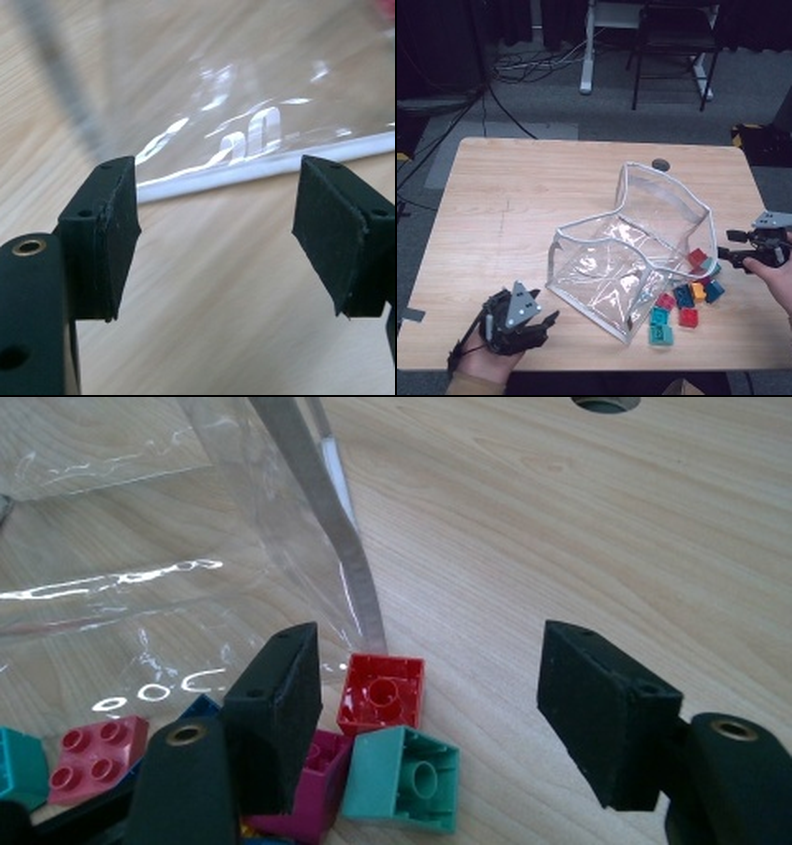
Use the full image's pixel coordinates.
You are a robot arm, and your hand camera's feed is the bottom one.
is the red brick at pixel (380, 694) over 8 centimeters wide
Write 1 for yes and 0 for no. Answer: 0
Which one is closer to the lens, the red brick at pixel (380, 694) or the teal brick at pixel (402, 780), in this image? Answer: teal brick
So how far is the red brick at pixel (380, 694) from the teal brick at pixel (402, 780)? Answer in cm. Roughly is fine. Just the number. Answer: 4
